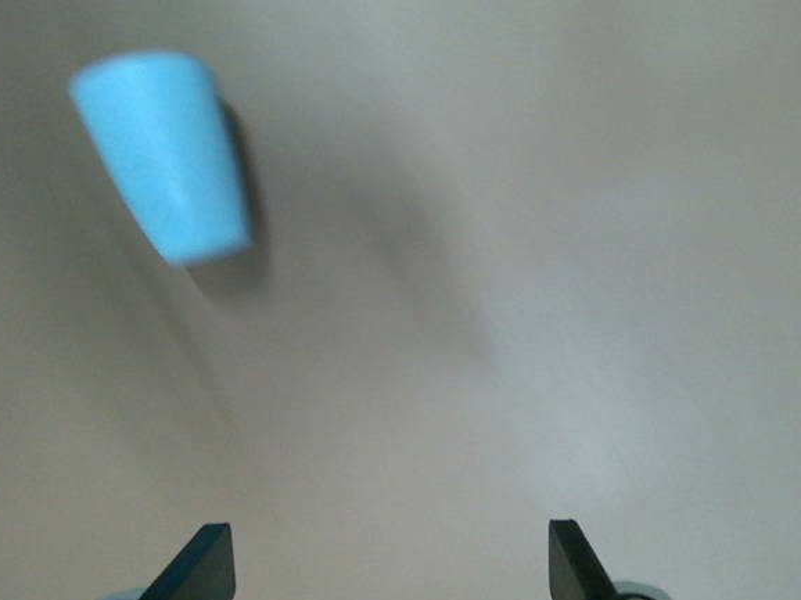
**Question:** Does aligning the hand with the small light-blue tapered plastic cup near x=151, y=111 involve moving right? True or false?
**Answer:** False

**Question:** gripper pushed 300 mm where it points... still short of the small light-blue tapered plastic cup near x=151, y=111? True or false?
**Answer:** False

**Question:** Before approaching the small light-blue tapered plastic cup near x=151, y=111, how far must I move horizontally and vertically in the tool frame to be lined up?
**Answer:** Left by 136 mm; up by 164 mm

